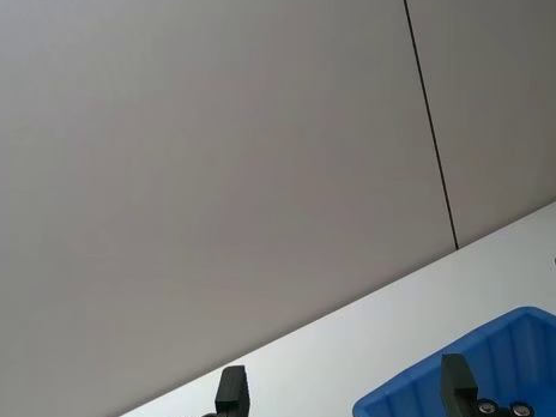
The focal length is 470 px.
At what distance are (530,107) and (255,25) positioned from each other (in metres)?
0.42

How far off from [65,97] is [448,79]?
1.496ft

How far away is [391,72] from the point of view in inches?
22.97

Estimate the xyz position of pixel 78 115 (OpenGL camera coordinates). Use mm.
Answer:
(-196, 91, -484)

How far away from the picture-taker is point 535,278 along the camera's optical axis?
0.52 m

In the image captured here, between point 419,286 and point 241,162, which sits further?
point 419,286

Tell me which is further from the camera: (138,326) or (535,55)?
(535,55)

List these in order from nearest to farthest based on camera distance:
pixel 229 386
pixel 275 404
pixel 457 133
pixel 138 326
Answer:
1. pixel 229 386
2. pixel 275 404
3. pixel 138 326
4. pixel 457 133

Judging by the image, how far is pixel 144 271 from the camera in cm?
53.1

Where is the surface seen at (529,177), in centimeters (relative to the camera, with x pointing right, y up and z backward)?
(38.0, 4.6, -68.5)

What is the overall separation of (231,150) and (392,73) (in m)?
0.23

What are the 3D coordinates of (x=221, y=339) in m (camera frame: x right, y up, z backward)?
(-0.068, -0.159, -0.575)

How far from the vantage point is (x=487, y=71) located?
0.62 m

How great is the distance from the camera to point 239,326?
1.901 ft

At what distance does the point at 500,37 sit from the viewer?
62.0 centimetres

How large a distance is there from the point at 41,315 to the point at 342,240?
1.143 feet

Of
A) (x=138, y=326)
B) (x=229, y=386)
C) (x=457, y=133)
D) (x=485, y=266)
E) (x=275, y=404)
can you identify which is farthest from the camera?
(x=457, y=133)

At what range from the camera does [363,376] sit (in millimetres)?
467

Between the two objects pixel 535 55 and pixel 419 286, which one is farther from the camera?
pixel 535 55

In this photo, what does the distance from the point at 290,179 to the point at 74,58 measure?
0.838ft

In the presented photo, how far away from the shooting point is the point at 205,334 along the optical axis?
0.57 meters

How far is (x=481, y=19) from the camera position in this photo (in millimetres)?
606

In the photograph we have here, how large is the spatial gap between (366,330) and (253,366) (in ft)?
0.45
